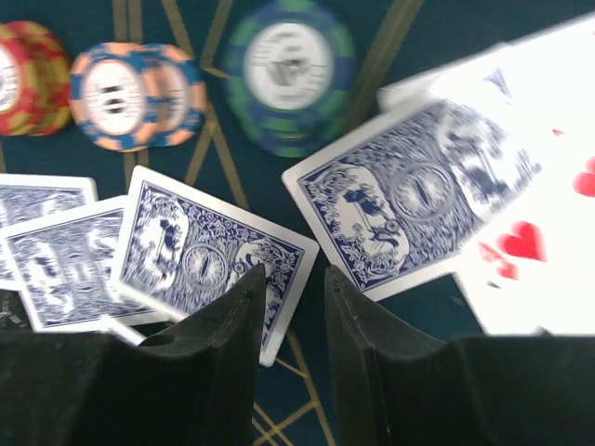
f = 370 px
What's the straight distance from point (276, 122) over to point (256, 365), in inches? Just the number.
3.1
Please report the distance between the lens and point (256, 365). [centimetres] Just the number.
11.9
